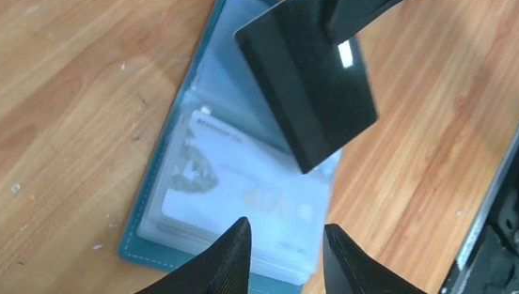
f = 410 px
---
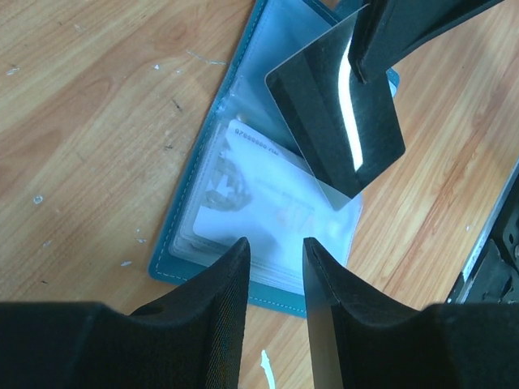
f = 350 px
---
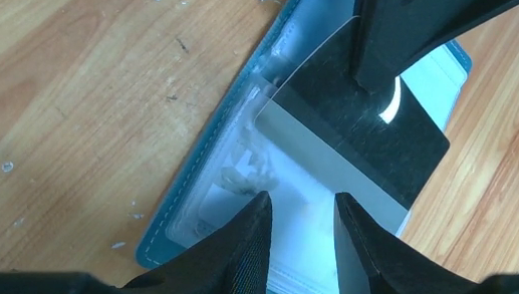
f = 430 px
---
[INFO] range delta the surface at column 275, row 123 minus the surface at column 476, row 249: -8.0cm
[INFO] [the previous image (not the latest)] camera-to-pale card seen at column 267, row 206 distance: 16.1cm
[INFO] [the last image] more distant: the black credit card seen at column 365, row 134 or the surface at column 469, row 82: the surface at column 469, row 82
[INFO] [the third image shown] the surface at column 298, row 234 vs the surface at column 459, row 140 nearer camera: the surface at column 298, row 234
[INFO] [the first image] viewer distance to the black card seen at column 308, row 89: 18.7cm
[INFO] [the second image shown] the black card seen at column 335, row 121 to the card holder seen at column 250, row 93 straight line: 4.1cm
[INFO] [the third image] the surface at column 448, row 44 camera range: 21.2cm
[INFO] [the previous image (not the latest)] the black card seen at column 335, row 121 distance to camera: 15.8cm
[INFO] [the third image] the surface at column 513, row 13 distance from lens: 24.2cm
